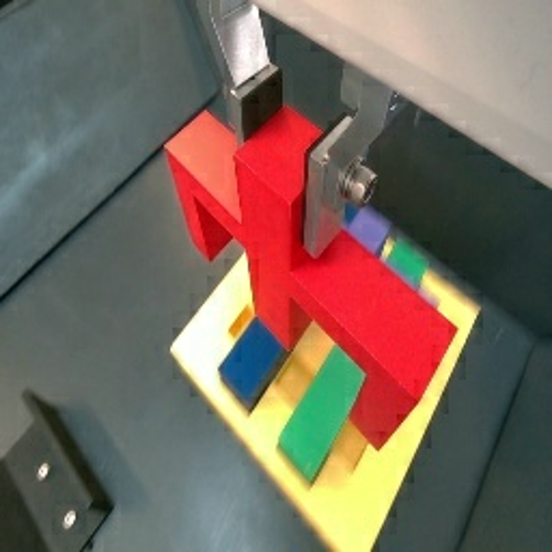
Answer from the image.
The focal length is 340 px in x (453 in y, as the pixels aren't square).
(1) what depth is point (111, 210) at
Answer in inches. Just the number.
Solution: 19.3
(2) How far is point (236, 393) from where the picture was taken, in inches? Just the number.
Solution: 12.0
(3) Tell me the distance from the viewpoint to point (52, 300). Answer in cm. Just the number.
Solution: 43.4
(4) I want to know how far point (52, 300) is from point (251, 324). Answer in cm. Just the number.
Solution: 28.7
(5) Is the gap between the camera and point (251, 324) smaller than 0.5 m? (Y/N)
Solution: Y
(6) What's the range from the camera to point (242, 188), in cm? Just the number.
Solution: 14.8
